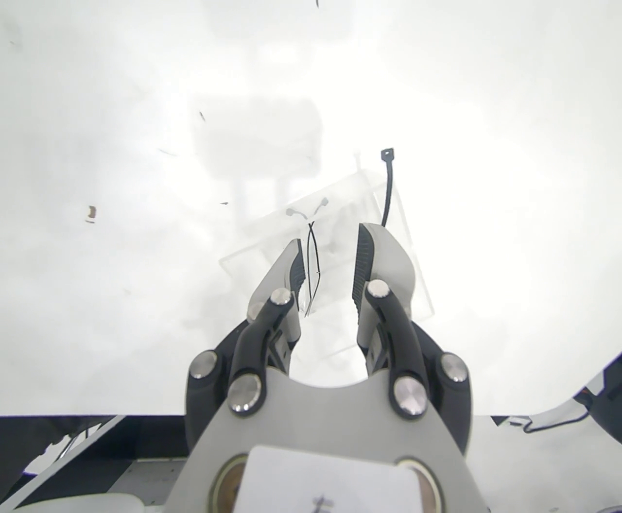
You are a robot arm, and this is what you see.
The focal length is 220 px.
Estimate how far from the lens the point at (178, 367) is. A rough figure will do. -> I'd say 7 inches.
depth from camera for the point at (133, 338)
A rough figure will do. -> Somewhere near 7 inches.
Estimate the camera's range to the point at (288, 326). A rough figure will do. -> I'd estimate 3 inches.
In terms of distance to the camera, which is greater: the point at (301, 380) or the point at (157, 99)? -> The point at (301, 380), I'd say.
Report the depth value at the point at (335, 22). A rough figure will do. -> Maybe 4 inches.
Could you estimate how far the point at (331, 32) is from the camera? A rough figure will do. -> Its depth is about 4 inches.
